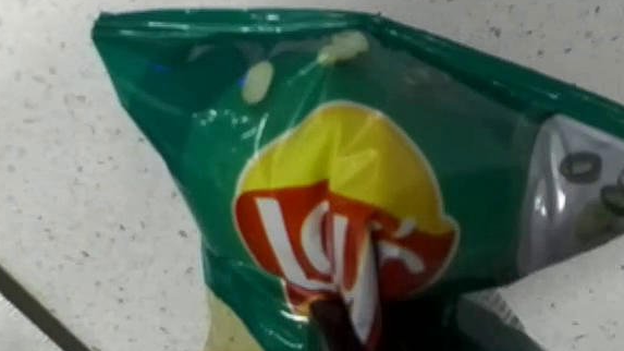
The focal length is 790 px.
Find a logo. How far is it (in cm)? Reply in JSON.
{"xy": [344, 227], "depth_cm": 14.1}
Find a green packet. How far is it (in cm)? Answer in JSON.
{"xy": [398, 169], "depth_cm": 13.8}
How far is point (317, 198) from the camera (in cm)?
14.4
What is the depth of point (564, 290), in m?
0.31
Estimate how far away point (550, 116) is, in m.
0.14
